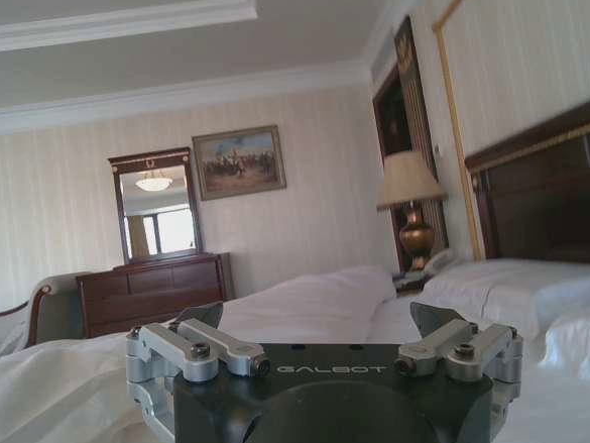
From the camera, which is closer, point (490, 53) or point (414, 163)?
point (490, 53)

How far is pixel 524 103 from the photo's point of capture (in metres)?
1.484

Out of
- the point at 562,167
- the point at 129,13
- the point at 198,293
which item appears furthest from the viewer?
the point at 198,293

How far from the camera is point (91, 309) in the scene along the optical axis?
3000 millimetres

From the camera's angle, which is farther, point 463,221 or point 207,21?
point 207,21

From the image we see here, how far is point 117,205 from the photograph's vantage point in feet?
11.237

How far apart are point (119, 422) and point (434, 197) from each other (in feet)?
6.813

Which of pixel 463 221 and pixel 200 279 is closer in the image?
pixel 463 221

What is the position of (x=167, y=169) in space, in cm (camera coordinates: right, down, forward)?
(-111.3, -46.0, 347.4)

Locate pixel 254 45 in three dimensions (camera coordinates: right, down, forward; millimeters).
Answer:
(-311, -1356, 3038)

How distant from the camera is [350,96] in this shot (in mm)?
3579

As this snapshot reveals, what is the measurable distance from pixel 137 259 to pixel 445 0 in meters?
2.947

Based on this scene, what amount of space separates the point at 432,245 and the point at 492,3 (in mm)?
1230

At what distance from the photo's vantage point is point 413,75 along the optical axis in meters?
2.497

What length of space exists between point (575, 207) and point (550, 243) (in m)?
0.198

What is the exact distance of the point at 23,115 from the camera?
11.431 ft

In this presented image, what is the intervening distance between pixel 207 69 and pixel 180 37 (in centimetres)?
53.0

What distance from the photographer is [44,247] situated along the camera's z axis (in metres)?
3.427

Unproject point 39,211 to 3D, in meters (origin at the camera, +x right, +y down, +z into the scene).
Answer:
(-2.222, -0.088, 3.441)

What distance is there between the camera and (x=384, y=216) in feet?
11.599

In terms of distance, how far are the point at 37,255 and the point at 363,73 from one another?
3.298 m

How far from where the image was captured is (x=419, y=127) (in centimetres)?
252.8

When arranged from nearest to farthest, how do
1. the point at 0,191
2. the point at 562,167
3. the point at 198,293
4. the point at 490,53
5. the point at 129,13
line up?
the point at 562,167, the point at 490,53, the point at 129,13, the point at 198,293, the point at 0,191
